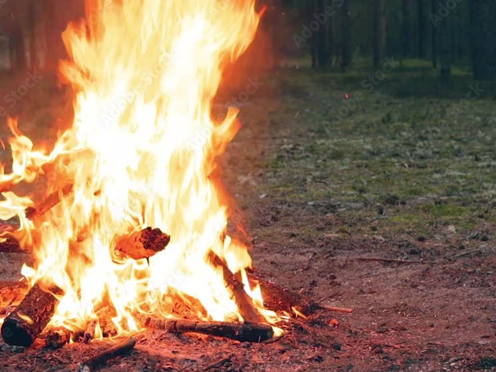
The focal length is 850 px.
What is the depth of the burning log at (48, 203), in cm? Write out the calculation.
Opposite edges: (25, 216), (72, 188)
Physical size ~ 39.7 cm
Apparent size = sqrt((72 - 25)**2 + (216 - 188)**2) = 55 px
Depth = focal length * physical size / apparent size = 850 * 39.7 / 55 = 613.5 cm
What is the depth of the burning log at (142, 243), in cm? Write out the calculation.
Opposite edges: (116, 254), (169, 235)
Physical size ~ 39.0 cm
Apparent size = sqrt((169 - 116)**2 + (254 - 235)**2) = 56 px
Depth = focal length * physical size / apparent size = 850 * 39.0 / 56 = 592.0 cm
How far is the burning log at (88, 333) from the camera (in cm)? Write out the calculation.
Opposite edges: (93, 320), (86, 343)
Physical size ~ 16.2 cm
Apparent size = sqrt((93 - 86)**2 + (343 - 320)**2) = 24 px
Depth = focal length * physical size / apparent size = 850 * 16.2 / 24 = 573.8 cm
